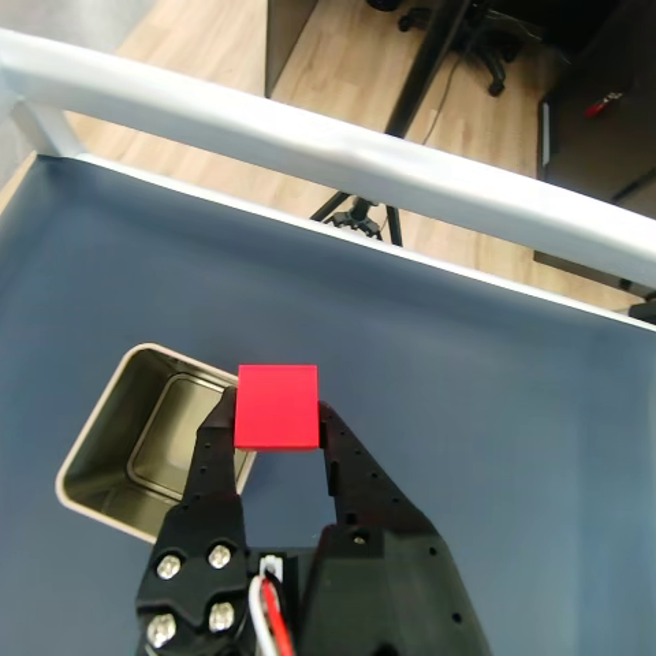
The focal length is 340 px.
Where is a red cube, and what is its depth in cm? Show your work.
Pixel: (278, 406)
Edges: (276, 365), (276, 450)
Apparent size = 450 - 365 = 85 px
Real size ~ 3.2 cm
Distance = focal length * real size / apparent size = 340 * 3.2 / 85 = 12.8 cm
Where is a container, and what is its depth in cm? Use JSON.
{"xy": [122, 443], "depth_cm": 21.0}
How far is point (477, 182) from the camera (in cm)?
21.5
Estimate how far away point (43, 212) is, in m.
0.28
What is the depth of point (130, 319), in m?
0.26
